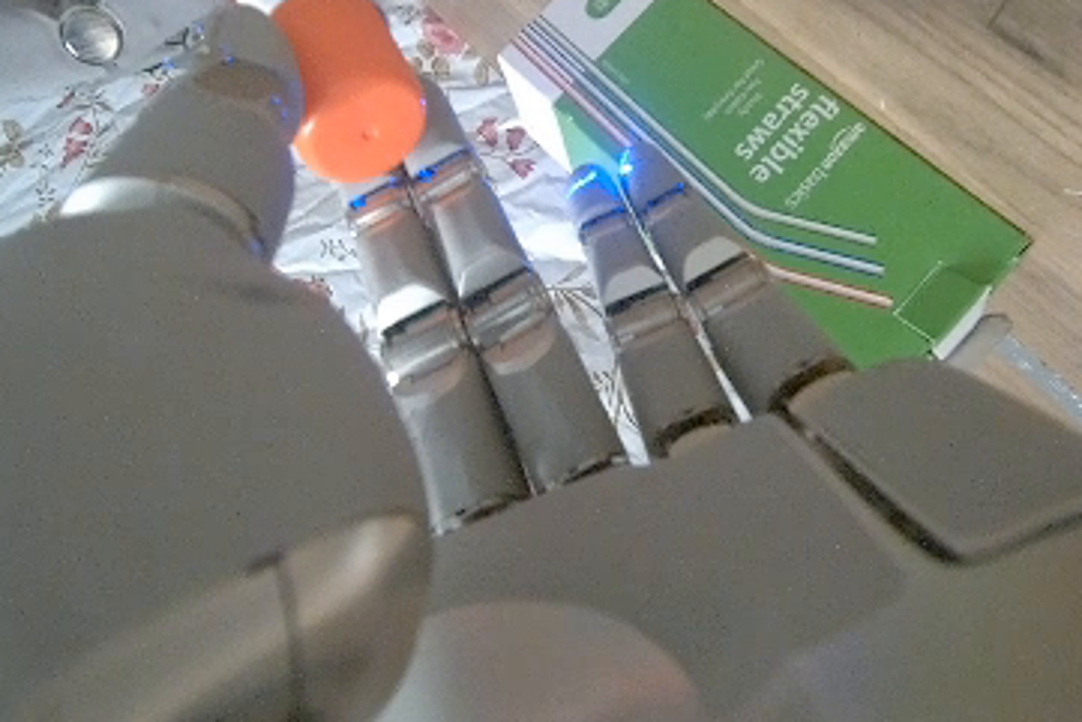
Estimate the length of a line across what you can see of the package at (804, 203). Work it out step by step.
Actual size ≈ 19.5 cm
Edges: (544, 13), (972, 326)
Size in pixels = √((972 − 544)² + (326 − 13)²) = 530 px
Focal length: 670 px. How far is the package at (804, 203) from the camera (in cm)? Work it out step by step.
Distance = focal length × actual size / size in pixels = 670 × 19.5 / 530 = 24.7 cm
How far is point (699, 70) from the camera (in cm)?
26.2
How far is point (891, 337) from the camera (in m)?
0.222
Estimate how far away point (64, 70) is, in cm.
16.6
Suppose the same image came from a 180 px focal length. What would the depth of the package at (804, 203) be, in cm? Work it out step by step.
Distance = focal length × actual size / size in pixels = 180 × 19.5 / 530 = 6.6 cm
